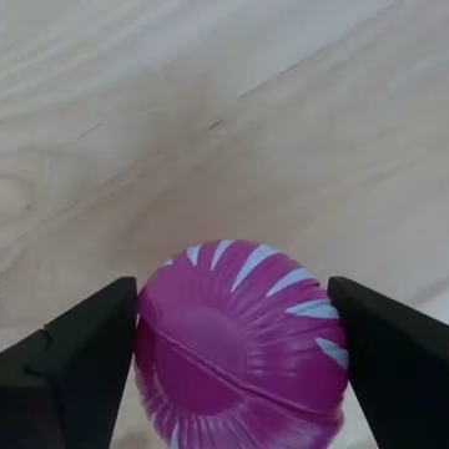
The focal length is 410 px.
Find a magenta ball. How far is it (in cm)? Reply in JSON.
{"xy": [242, 359], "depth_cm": 8.4}
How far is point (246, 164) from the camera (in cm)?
12.9
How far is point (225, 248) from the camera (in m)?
0.097
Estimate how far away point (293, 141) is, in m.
0.128
